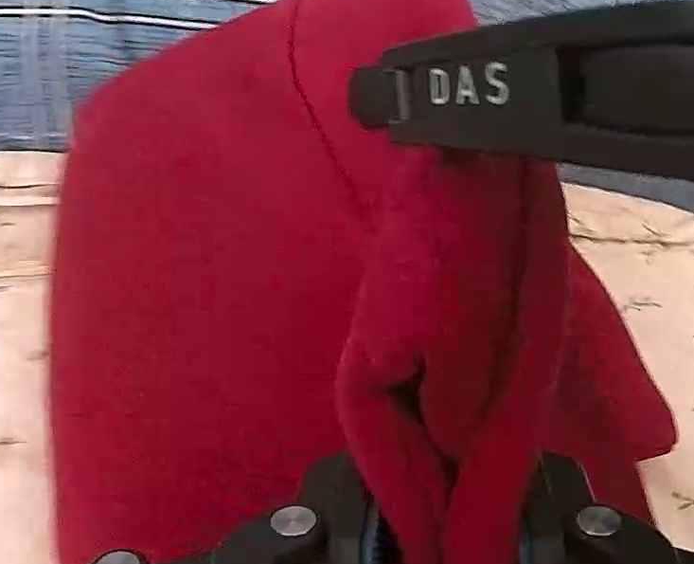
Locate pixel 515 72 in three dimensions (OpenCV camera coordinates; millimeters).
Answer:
(21, -27, 68)

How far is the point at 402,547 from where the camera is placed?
0.086m

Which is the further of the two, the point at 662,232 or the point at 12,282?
the point at 662,232

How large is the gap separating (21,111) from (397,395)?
0.270 metres

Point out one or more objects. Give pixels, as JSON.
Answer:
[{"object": "red cloth", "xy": [208, 282]}]

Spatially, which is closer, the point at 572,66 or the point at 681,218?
the point at 572,66

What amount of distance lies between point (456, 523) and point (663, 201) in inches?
14.97

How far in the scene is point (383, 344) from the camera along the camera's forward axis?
0.314 feet

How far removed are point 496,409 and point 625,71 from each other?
0.056m

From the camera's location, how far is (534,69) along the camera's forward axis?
6.6 cm

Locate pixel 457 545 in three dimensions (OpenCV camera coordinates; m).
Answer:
(0.016, 0.042, 0.084)

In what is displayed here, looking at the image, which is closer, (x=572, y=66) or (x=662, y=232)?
(x=572, y=66)

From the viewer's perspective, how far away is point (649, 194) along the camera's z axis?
380mm

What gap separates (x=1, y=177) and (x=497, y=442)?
0.282m

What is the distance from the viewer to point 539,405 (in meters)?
0.089

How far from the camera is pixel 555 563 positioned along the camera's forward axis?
0.073 metres

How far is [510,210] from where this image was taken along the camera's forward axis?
3.82 inches

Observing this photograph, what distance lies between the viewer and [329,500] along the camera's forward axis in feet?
0.296
